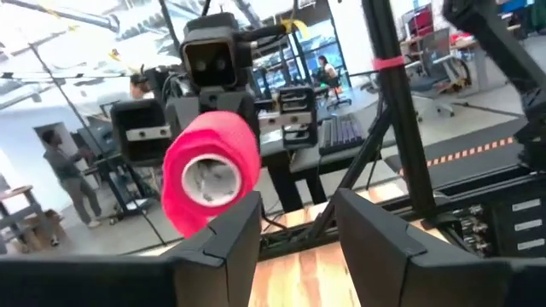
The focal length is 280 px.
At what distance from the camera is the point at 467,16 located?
1.584 ft

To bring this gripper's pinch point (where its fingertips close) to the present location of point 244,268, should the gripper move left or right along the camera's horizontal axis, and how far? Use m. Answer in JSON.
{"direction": "left", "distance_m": 0.018}

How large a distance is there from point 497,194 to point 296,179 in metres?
0.562

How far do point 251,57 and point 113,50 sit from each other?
483.3 centimetres

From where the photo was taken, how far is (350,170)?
21.20 inches

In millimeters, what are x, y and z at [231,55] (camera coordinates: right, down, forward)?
(-38, -88, 242)

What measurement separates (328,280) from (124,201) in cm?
400.7

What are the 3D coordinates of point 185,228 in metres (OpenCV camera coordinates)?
(-0.050, 0.040, 0.153)

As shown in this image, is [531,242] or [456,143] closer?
[531,242]

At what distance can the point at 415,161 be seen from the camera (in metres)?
0.510

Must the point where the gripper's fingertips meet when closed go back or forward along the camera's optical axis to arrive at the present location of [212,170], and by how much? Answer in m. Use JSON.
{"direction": "forward", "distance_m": 0.046}

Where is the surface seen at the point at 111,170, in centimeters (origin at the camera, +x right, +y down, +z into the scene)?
(-219.7, 19.8, 367.8)

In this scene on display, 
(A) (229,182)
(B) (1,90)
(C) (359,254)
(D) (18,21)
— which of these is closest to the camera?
(C) (359,254)

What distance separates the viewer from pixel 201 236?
0.219 ft

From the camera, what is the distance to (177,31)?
826 mm

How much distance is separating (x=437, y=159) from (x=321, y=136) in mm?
2056

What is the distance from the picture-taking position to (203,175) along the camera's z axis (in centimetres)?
15.1

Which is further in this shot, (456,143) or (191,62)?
(456,143)

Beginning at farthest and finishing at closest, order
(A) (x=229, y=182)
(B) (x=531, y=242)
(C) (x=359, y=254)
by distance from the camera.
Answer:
(B) (x=531, y=242), (A) (x=229, y=182), (C) (x=359, y=254)

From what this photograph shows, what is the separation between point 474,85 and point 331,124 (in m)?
3.861

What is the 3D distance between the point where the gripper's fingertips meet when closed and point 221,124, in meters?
0.064

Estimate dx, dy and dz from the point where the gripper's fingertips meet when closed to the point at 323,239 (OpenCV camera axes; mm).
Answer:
(91, 155, 468)

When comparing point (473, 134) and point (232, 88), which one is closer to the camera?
point (232, 88)

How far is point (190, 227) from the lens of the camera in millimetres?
152

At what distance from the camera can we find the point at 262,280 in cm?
54.4

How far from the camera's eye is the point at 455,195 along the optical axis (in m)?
0.539

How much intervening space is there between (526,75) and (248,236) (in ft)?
2.098
